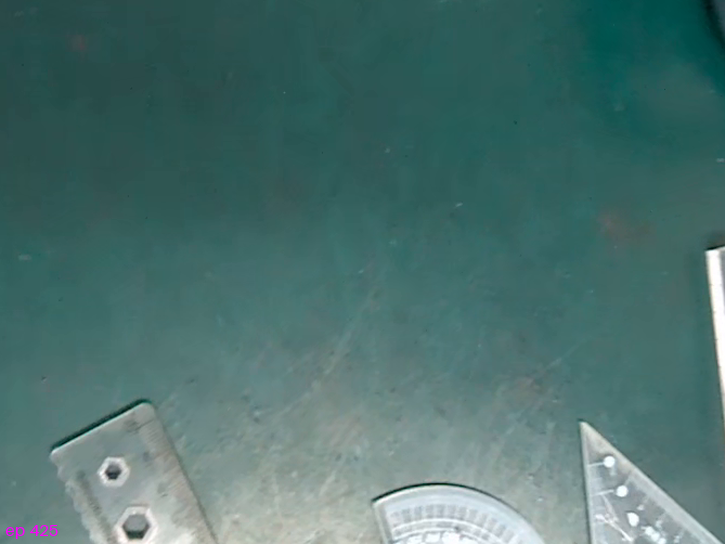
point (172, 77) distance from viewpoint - 22.3 cm.
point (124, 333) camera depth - 22.0 cm.
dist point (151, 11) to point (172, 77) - 1.9 cm.
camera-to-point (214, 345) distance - 22.6 cm.
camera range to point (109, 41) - 21.9 cm.
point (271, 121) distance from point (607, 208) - 12.2 cm.
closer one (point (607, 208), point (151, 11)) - Point (151, 11).
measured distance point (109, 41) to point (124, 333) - 8.1 cm.
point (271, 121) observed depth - 23.0 cm.
